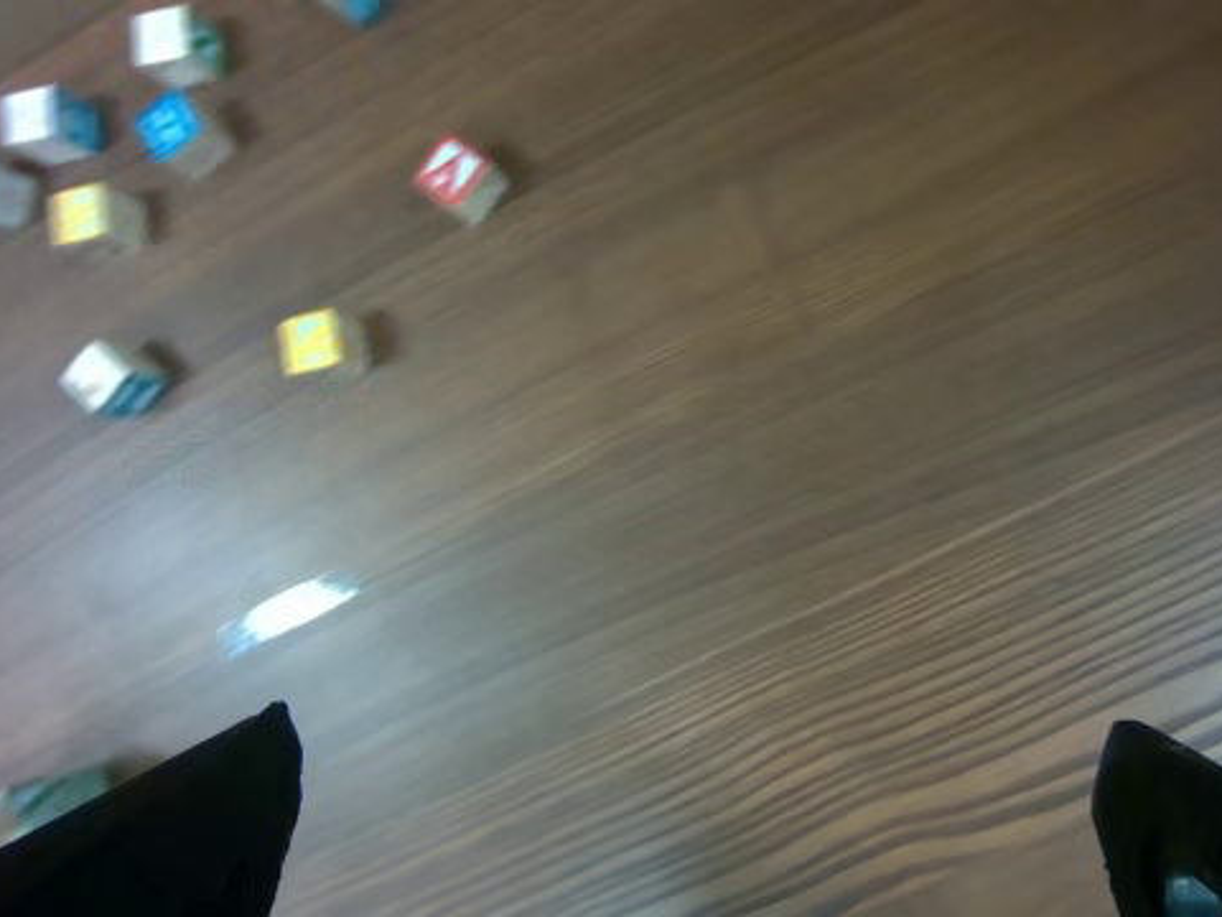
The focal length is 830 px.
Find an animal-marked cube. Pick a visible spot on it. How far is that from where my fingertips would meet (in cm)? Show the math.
Where the fingertips would meet: pixel (695, 759), depth ≈ 9.5 cm
Animal-marked cube: pixel (187, 141), depth ≈ 45.9 cm
Ahead = object depth - fingertip depth = 45.9 - 9.5 = 36.4 cm
Right of the fingertips ≈ -28.6 cm
Down from the fingertips ≈ -21.1 cm
Straight-line distance = √(ahead² + right² + down²) = √(36.4² + (-28.6)² + (-21.1)²) = 50.9 cm
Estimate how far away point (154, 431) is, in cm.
48.3
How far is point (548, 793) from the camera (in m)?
0.439
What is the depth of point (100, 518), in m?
0.484
